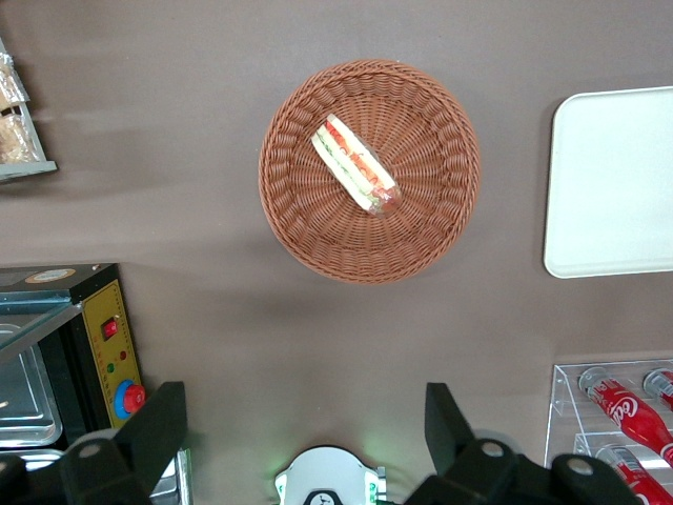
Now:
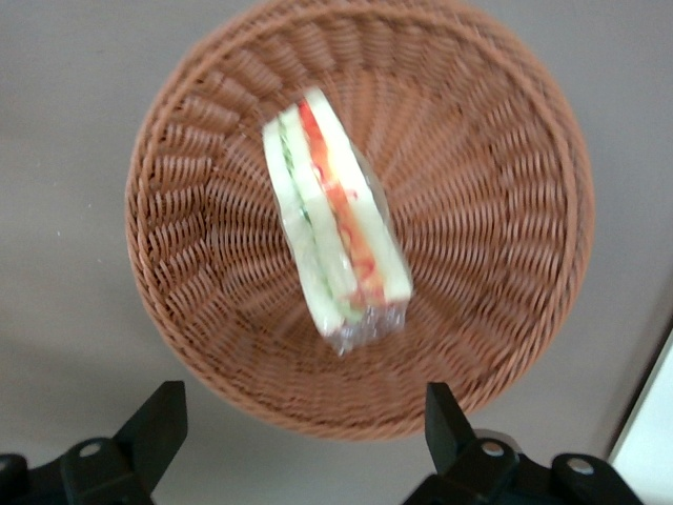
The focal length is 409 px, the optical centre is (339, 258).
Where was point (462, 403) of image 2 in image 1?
[444, 242]
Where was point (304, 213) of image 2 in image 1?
[343, 168]
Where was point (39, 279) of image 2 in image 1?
[215, 251]
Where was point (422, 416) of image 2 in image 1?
[428, 255]
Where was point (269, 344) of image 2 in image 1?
[341, 248]
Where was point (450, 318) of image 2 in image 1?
[429, 206]
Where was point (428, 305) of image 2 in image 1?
[415, 203]
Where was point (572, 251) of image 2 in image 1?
[469, 151]
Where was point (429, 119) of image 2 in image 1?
[387, 110]
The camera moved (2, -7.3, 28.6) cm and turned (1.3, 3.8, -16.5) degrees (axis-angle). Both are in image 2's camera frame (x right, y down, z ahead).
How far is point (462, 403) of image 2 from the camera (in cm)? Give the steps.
In image 1: (444, 242)
Lens distortion: small
Without the rotation = (444, 242) rotated by (-1.3, -3.8, 16.5) degrees = (415, 278)
Shift in y = 278 − 403 = -125 px
Pixels from centre = 278 − 258 = 20 px
Depth = (focal length × move down − pixels from centre × move ahead) ÷ shift = (409 × (-7.3) − 20 × 28.6) ÷ (-125) = (-2985.7 − 572) ÷ (-125) = -3557.7 ÷ (-125) = 28.5 cm
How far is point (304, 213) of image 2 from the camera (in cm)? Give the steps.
In image 1: (343, 168)
Lens distortion: small
Without the rotation = (343, 168) rotated by (-1.3, -3.8, 16.5) degrees = (340, 179)
Shift in x = 340 − 304 = 36 px
Pixels from centre = 340 − 339 = 1 px
Depth = (focal length × move right − pixels from centre × move ahead) ÷ shift = (409 × 2 − 1 × 28.6) ÷ 36 = (818 − 28.6) ÷ 36 = 789.4 ÷ 36 = 21.9 cm
